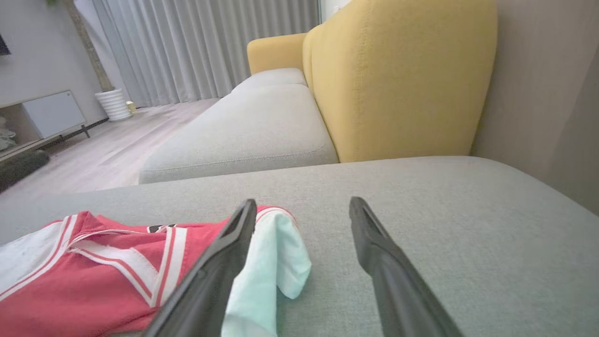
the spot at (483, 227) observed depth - 258 millimetres.
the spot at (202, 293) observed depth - 64 millimetres.
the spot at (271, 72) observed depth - 2289 millimetres.
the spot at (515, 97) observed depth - 434 millimetres.
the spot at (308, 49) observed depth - 1627 millimetres.
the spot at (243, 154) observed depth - 611 millimetres.
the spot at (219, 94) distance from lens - 3656 millimetres.
